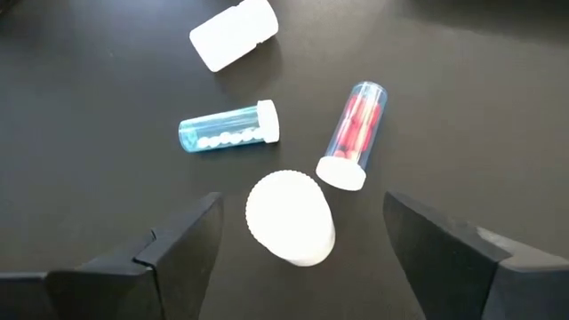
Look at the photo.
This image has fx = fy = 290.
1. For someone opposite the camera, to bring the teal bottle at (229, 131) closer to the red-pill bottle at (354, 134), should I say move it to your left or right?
Left
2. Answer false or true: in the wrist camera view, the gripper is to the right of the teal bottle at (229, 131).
True
